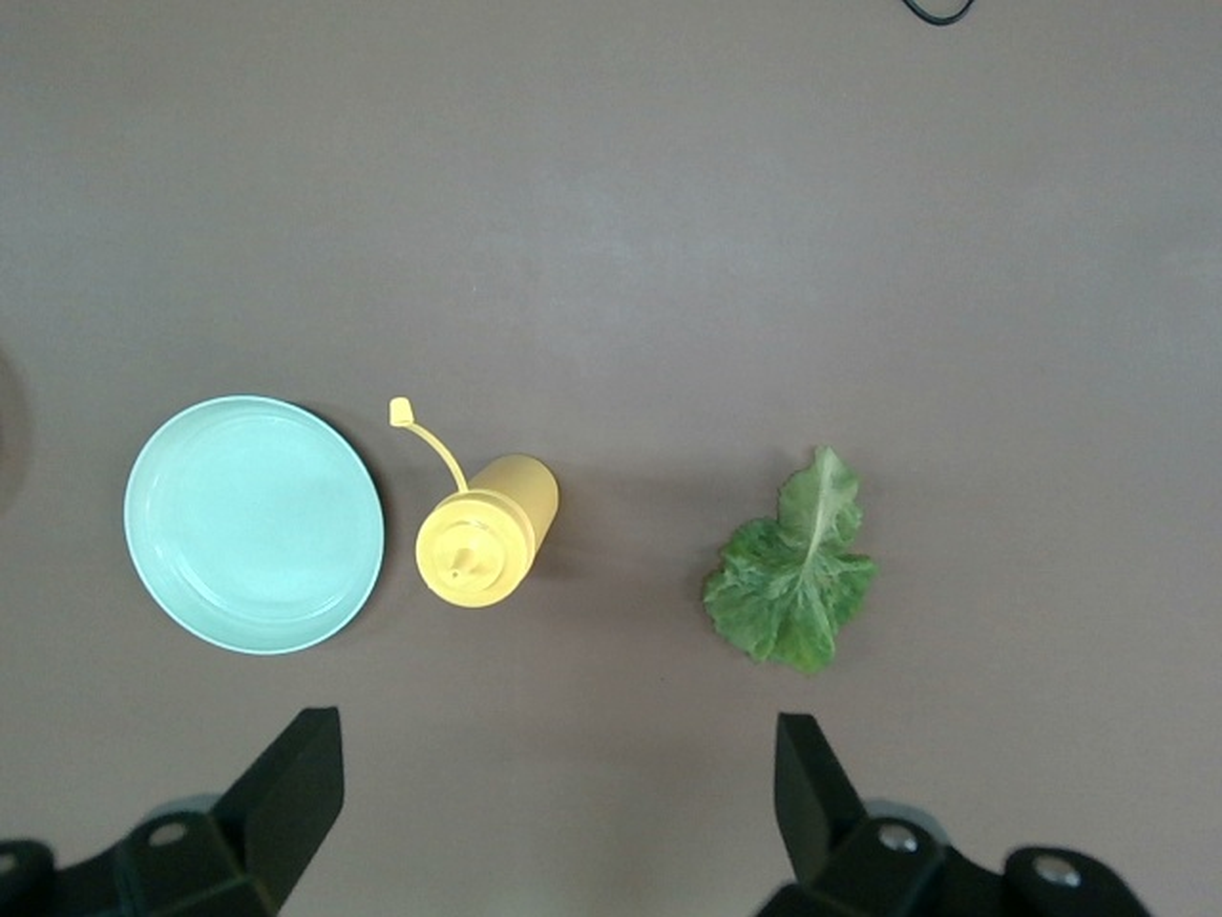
Prompt: If the lettuce leaf should be pushed away from the yellow squeeze bottle at (478, 543), do the fingers go on its left or right side in the camera image?
1: left 2: right
Response: 1

Prompt: If a vertical line is drawn on the image halfway between the lettuce leaf and the yellow squeeze bottle at (478, 543), is the yellow squeeze bottle at (478, 543) to its right or left?
1: left 2: right
Response: 1

